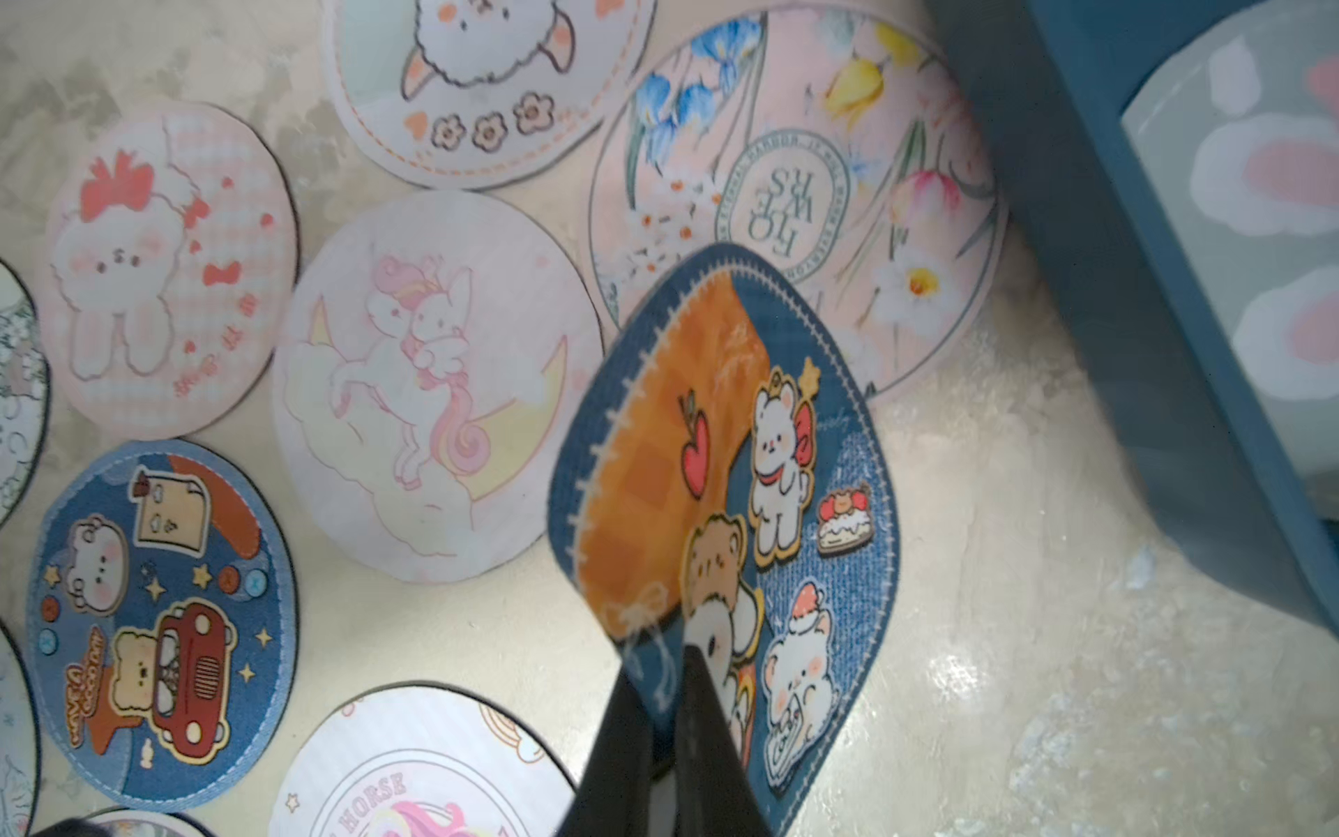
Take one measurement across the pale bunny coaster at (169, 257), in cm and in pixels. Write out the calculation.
Physical size ~ 17.8 cm
Edge pixels: (138, 438), (196, 104)
Apparent size = sqrt((196 - 138)**2 + (438 - 104)**2) = 339 px
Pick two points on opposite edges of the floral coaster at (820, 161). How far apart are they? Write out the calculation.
Physical size ~ 17.8 cm
Edge pixels: (608, 131), (1001, 243)
Apparent size = sqrt((1001 - 608)**2 + (243 - 131)**2) = 409 px
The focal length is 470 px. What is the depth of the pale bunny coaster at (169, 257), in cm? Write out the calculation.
Depth = focal length * physical size / apparent size = 470 * 17.8 / 339 = 24.7 cm
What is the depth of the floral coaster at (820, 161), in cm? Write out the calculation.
Depth = focal length * physical size / apparent size = 470 * 17.8 / 409 = 20.5 cm
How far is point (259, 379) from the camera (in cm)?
25.3
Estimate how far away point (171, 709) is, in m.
0.250
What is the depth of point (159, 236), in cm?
26.6
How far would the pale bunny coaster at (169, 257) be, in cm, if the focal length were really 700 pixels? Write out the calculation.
Depth = focal length * physical size / apparent size = 700 * 17.8 / 339 = 36.8 cm
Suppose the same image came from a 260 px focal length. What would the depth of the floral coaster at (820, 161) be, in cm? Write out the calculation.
Depth = focal length * physical size / apparent size = 260 * 17.8 / 409 = 11.3 cm
